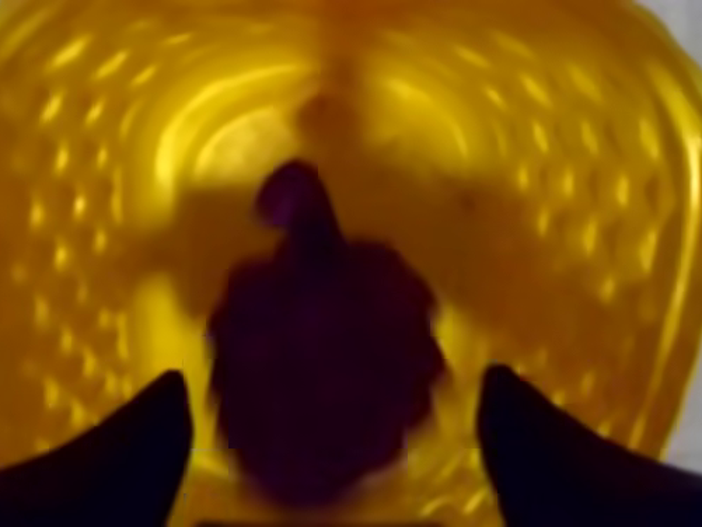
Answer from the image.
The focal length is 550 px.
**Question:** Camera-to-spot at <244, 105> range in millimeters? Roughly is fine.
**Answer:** About 189 millimetres

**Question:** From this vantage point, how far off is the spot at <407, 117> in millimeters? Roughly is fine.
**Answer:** About 195 millimetres

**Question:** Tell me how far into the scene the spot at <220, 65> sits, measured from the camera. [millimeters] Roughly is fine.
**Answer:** About 187 millimetres

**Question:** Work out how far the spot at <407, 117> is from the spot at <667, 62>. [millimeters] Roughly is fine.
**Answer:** About 122 millimetres

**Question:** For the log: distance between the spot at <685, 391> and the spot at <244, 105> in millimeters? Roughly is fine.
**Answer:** About 254 millimetres

